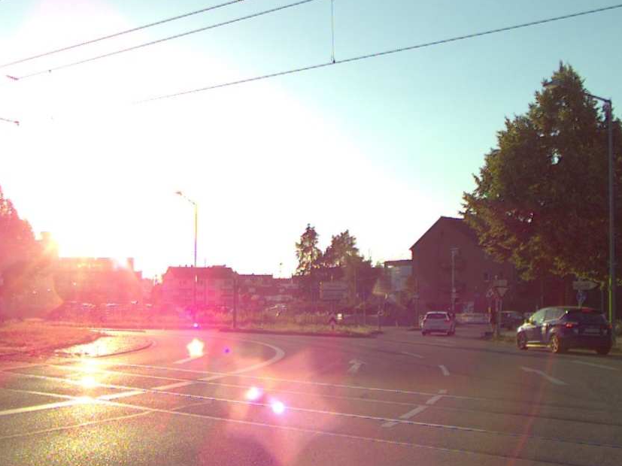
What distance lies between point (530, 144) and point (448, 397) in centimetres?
2687

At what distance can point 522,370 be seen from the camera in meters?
16.8

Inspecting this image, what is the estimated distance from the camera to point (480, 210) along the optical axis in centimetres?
3684

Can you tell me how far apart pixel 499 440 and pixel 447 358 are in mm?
11286

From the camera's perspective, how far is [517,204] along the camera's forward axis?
116ft

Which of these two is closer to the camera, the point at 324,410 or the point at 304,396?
the point at 324,410

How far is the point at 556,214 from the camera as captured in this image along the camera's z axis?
3472 centimetres

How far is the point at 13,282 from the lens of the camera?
7265 cm

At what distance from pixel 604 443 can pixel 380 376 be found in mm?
6177

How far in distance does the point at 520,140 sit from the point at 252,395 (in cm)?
2773

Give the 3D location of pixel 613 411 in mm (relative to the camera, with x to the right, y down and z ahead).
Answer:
(4022, 2363, 10872)

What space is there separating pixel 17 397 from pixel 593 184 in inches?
1186

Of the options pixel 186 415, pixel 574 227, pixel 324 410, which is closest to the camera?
pixel 186 415

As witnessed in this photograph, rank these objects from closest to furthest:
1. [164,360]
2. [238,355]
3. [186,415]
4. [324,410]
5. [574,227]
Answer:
[186,415] < [324,410] < [164,360] < [238,355] < [574,227]

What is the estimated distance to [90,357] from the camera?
15.3 m

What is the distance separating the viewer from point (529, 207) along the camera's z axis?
35.0m

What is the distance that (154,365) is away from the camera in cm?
1458

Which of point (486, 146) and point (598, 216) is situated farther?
point (486, 146)

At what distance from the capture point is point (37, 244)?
75.6 metres

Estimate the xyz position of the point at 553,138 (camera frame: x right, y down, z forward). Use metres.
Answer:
(10.36, -3.88, 35.53)

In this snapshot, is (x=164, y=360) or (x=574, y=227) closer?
(x=164, y=360)

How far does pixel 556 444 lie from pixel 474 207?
30529 mm

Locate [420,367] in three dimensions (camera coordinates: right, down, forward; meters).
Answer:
(2.26, 2.78, 16.36)
